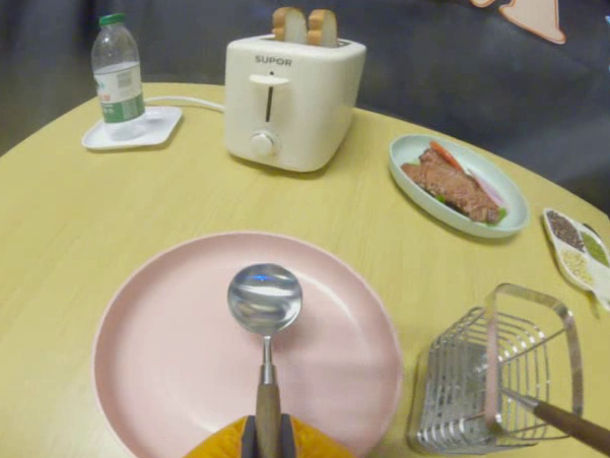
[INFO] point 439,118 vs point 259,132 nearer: point 259,132
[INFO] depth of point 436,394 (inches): 7.3
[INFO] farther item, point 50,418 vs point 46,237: point 46,237
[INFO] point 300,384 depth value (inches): 8.2
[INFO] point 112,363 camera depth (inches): 7.3
